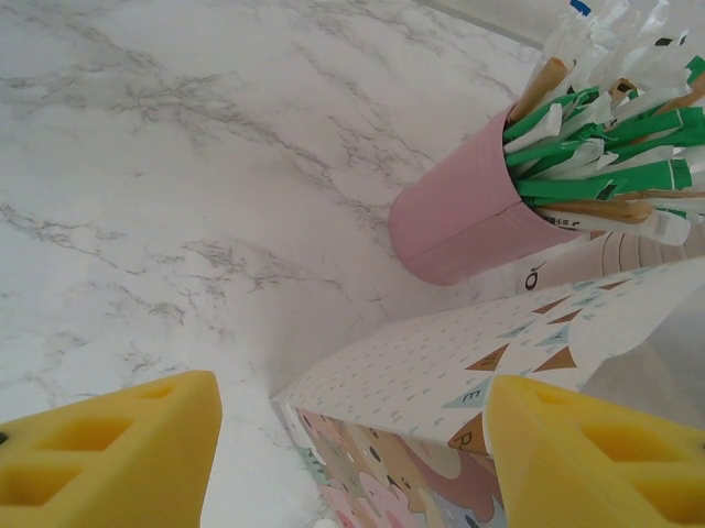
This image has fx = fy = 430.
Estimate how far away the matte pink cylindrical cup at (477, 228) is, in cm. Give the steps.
Actual span ≈ 9.3 cm
Edges: (441, 162), (498, 265)
Span in pixels = √((498 − 441)² + (265 − 162)²) = 118 px
Depth = focal length × actual span ÷ span in pixels = 430 × 9.3 ÷ 118 = 33.9 cm
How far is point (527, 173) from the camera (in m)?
0.264
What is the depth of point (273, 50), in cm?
40.8
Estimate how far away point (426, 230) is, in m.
0.354
